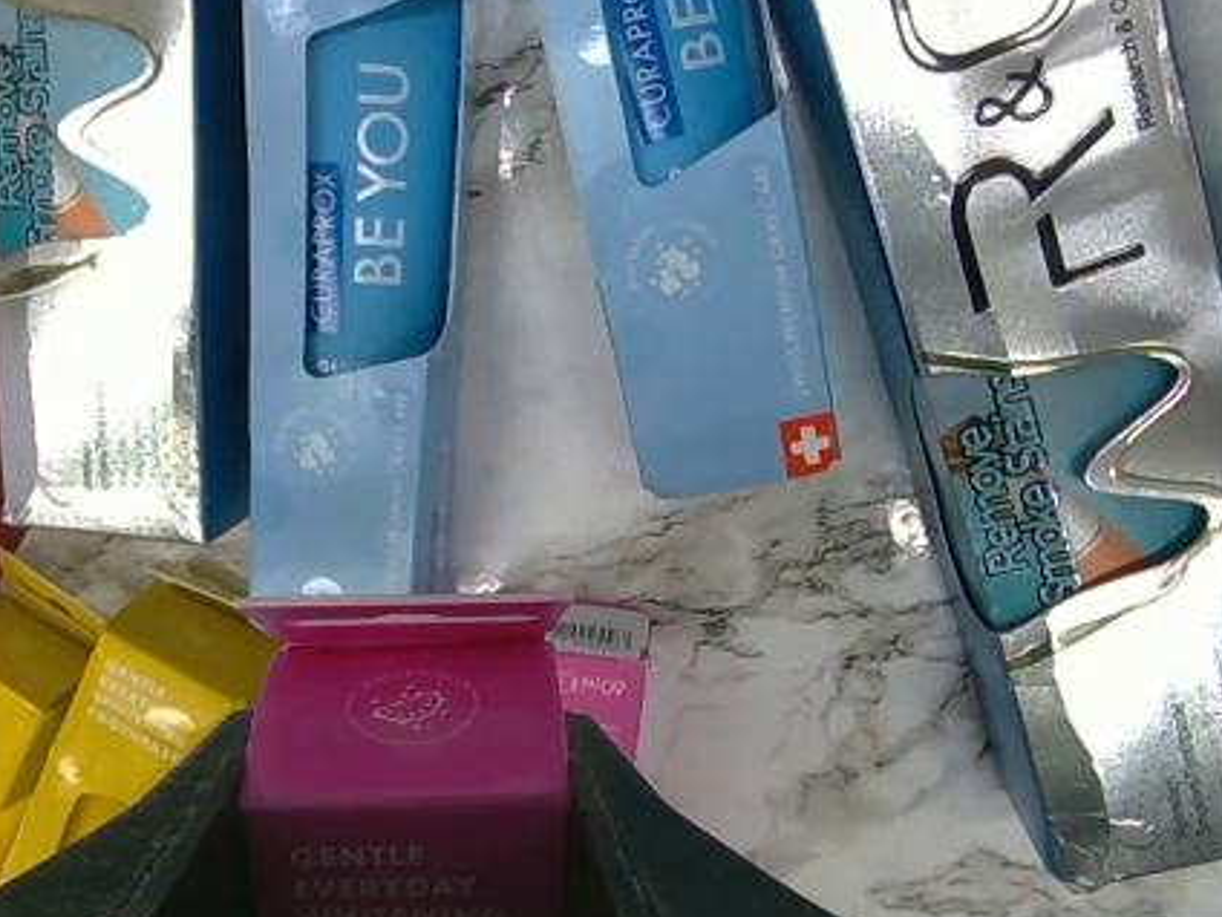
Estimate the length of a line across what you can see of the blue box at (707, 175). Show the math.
True size ≈ 3.5 cm
Opposite edges: (584, 202), (790, 157)
Apparent size = sqrt((790 - 584)^2 + (202 - 157)^2) = 211 px
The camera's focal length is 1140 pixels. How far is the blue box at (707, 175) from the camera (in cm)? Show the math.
Distance = focal length * true size / apparent size = 1140 * 3.5 / 211 = 18.9 cm
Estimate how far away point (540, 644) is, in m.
0.139
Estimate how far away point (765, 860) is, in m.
0.271
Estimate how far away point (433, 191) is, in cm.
21.7
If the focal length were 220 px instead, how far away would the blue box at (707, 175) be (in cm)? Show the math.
Distance = focal length * true size / apparent size = 220 * 3.5 / 211 = 3.6 cm
